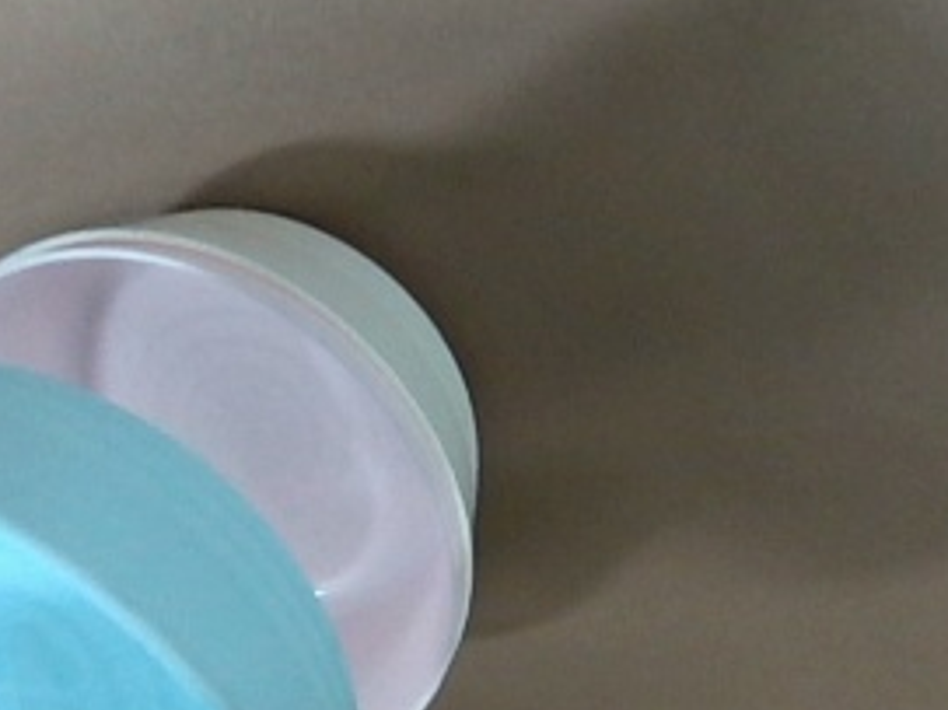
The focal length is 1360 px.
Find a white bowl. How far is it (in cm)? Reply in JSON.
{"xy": [376, 334], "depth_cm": 24.9}
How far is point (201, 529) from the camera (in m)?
0.144
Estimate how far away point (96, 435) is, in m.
0.147
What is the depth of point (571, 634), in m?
0.311
